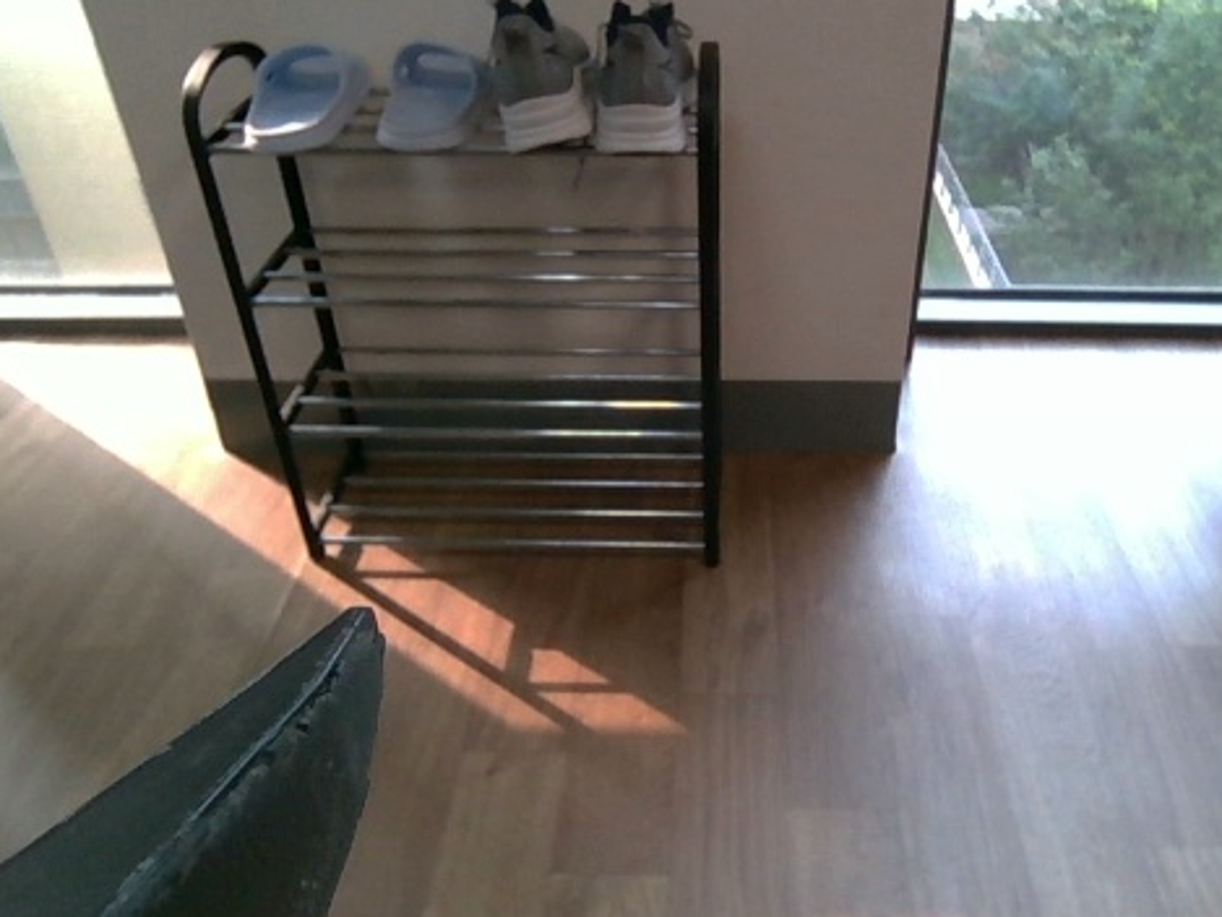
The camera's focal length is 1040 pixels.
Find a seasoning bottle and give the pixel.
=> I can't find the seasoning bottle in this picture.
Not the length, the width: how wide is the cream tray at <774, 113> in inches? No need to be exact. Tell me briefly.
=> I can't find the cream tray in this picture.
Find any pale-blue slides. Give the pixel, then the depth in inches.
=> <300, 97>, 40 in
